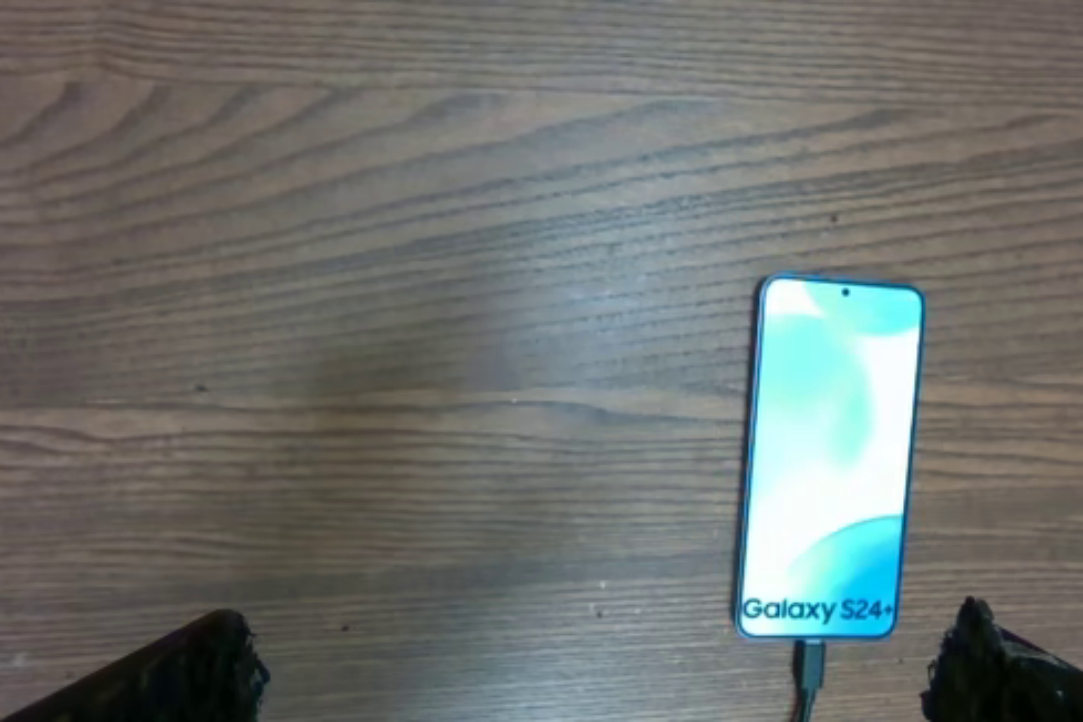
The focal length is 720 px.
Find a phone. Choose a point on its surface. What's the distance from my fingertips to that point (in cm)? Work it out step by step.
Where the fingertips would meet: at (601, 654), depth ≈ 9.5 cm
Phone: at (840, 324), depth ≈ 30.8 cm
Forward = object depth - fingertip depth = 30.8 - 9.5 = 21.3 cm
Right of the fingertips ≈ 10.0 cm
Down from the fingertips ≈ -6.6 cm
Distance = sqrt(forward^2 + right^2 + down^2) = sqrt(21.3^2 + 10.0^2 + (-6.6)^2) = 24.4 cm
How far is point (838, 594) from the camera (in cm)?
31.7
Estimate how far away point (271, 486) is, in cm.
28.5
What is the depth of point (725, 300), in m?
0.308
